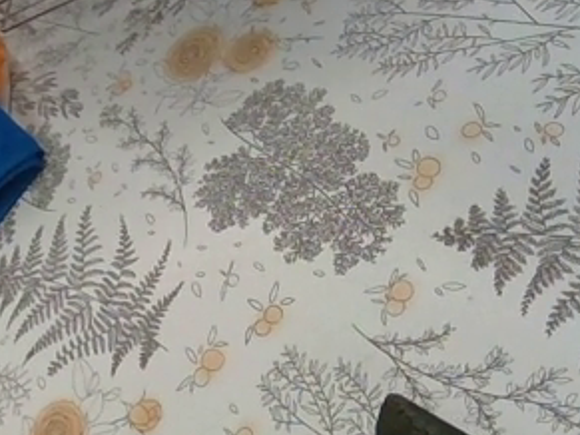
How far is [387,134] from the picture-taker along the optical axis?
0.39 meters

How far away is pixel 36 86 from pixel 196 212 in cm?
19.5

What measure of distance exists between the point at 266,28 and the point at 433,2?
0.312 ft

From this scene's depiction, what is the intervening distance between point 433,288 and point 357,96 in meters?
0.11

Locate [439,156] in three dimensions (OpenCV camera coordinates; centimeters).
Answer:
(6.5, -2.6, 37.0)

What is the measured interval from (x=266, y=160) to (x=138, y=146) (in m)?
0.09

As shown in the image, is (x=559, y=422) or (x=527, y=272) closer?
(x=559, y=422)

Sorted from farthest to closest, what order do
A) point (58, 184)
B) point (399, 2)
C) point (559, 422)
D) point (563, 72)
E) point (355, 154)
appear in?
point (58, 184) → point (399, 2) → point (355, 154) → point (563, 72) → point (559, 422)

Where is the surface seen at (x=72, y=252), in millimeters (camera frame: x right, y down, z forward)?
(-127, 20, 447)

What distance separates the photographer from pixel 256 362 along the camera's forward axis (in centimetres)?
36.0

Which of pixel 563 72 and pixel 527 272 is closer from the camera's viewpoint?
pixel 527 272

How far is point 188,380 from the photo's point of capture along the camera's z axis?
37.1 centimetres

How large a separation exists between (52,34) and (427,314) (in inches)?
14.19

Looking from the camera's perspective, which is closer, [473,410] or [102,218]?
[473,410]

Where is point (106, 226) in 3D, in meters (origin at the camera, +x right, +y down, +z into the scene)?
(-0.105, 0.005, 0.444)

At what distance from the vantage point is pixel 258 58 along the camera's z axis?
0.45 metres

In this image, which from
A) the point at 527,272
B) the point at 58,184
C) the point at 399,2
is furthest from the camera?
the point at 58,184

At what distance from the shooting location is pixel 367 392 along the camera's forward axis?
0.33m

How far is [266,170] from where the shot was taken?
410 mm

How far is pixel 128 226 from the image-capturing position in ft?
1.43

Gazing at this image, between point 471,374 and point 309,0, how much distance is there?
0.23 meters

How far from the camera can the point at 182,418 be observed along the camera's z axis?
0.36 m

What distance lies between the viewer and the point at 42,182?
0.49 m
